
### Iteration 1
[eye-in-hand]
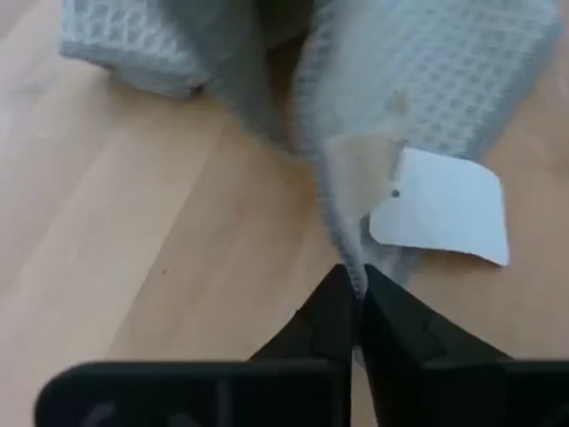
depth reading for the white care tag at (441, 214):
0.123 m

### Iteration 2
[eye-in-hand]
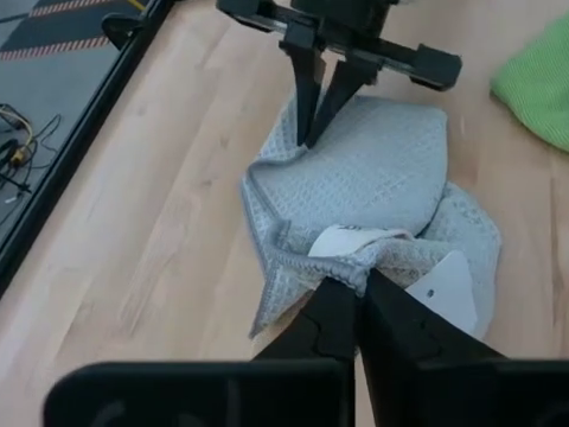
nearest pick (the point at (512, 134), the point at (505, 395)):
the point at (505, 395)
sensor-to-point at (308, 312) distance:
0.075 m
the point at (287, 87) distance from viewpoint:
0.398 m
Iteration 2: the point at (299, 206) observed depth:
0.299 m
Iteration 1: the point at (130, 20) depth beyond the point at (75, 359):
0.033 m
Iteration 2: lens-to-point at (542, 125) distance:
0.255 m
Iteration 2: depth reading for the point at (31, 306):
0.391 m
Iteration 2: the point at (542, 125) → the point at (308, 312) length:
0.266 m
